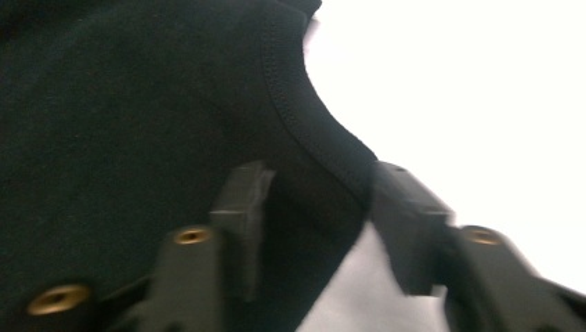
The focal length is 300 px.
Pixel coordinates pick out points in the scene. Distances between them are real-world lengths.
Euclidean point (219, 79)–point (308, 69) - 4.4cm.
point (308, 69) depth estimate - 14.8cm.
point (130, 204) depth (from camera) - 10.6cm.
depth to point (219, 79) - 13.6cm.
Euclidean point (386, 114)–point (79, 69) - 14.6cm.
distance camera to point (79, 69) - 14.1cm.
